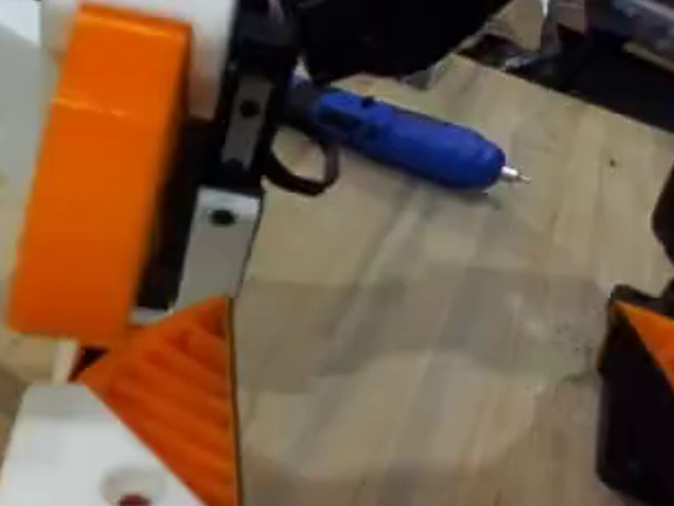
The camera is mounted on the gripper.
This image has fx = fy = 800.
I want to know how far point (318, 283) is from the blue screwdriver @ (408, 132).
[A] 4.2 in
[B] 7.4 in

[B] 7.4 in

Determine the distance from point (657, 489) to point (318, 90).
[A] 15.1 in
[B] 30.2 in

[A] 15.1 in

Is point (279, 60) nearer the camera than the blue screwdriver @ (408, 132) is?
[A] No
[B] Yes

[B] Yes

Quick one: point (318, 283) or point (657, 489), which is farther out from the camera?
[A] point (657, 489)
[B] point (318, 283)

[B] point (318, 283)

